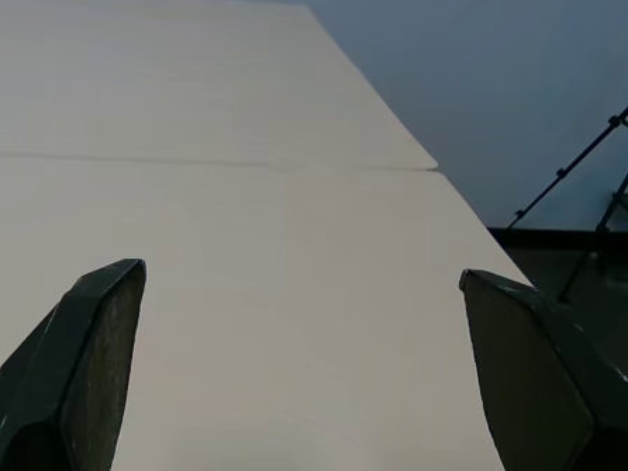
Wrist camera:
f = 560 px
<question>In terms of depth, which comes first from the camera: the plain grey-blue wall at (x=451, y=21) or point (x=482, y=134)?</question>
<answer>The plain grey-blue wall at (x=451, y=21).</answer>
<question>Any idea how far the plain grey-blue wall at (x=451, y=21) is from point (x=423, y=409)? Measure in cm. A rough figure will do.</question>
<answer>My estimate is 118 cm.</answer>
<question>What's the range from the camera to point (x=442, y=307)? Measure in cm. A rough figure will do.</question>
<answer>Roughly 36 cm.</answer>
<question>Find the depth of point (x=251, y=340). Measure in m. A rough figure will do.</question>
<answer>0.30 m, roughly.</answer>
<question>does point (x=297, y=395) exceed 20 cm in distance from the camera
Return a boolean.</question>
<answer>true</answer>
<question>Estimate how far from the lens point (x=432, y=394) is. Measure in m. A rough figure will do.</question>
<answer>It's 0.29 m away.</answer>
